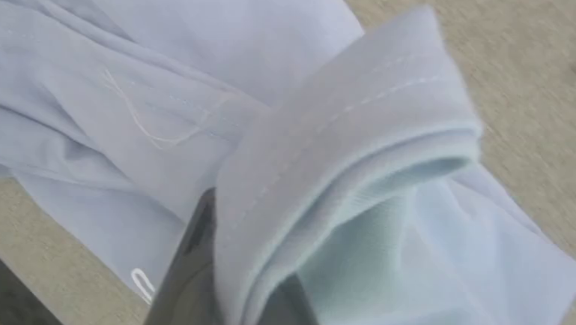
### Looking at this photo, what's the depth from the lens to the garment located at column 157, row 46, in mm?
Around 156 mm

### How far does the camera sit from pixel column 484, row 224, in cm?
Around 17.0 cm

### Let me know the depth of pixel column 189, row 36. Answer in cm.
Around 15.8 cm

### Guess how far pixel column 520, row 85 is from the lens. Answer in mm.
Around 174 mm

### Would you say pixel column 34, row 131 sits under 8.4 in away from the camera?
Yes

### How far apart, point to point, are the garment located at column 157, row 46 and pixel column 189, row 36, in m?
Around 0.015 m

